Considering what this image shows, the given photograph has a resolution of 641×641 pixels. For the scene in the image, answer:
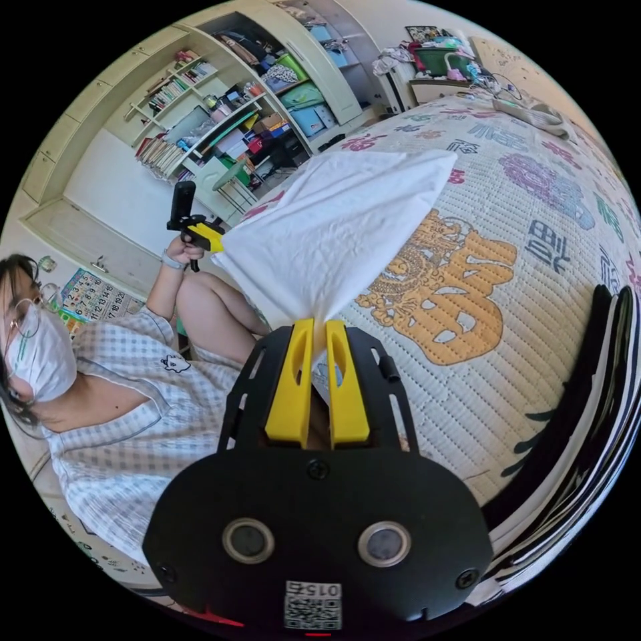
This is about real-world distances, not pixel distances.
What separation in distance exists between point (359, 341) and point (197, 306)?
50.1 centimetres

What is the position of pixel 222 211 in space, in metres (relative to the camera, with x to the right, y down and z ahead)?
(-1.017, -1.165, 1.576)

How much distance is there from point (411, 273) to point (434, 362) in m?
0.097

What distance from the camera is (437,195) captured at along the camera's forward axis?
184 mm

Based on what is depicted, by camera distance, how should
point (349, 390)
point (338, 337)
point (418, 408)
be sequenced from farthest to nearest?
1. point (418, 408)
2. point (338, 337)
3. point (349, 390)

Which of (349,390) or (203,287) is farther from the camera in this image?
(203,287)

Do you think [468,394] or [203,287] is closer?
[468,394]

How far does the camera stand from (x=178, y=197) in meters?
0.242

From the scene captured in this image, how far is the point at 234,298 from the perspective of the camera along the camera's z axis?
0.535 metres

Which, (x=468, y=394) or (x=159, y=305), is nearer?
(x=468, y=394)

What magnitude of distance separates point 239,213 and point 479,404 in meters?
2.230

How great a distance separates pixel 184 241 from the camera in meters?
0.291

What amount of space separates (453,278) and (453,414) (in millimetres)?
131

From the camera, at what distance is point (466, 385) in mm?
124

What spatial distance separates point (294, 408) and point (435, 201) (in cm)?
28.8

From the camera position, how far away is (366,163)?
239 mm

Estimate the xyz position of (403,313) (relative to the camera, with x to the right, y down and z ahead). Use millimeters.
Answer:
(79, -12, 171)

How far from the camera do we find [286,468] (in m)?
0.044

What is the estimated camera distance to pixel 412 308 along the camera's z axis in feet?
0.555

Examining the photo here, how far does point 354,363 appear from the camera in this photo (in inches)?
3.37

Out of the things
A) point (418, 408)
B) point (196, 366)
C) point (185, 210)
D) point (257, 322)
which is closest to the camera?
point (418, 408)

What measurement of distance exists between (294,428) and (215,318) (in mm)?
503

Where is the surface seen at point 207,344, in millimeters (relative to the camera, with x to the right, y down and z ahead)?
(-309, 52, 461)
